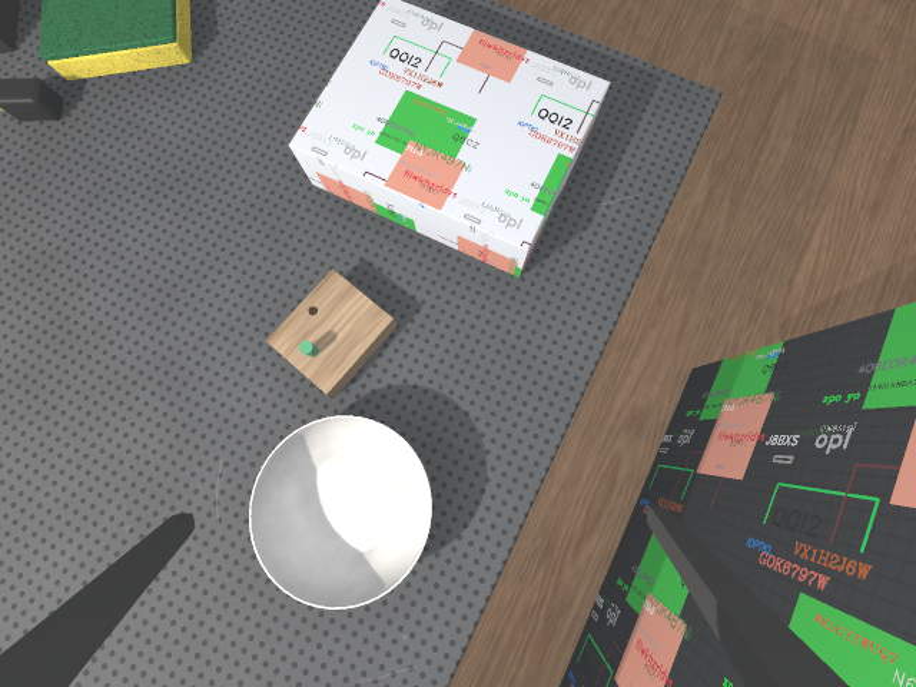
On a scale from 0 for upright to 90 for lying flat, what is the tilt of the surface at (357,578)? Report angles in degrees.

44°.

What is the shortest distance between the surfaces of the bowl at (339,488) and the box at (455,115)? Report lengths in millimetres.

148 millimetres.

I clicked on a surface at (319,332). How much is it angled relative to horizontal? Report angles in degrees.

0°.

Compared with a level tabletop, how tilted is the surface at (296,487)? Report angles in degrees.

33°.

